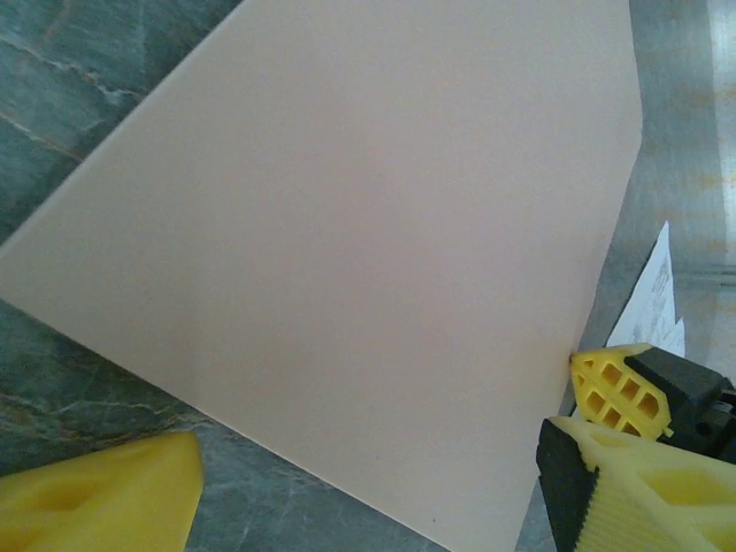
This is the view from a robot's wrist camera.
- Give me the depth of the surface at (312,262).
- Approximately 11.9 cm
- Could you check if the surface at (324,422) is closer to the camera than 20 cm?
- Yes
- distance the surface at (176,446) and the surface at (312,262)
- Approximately 5.5 cm
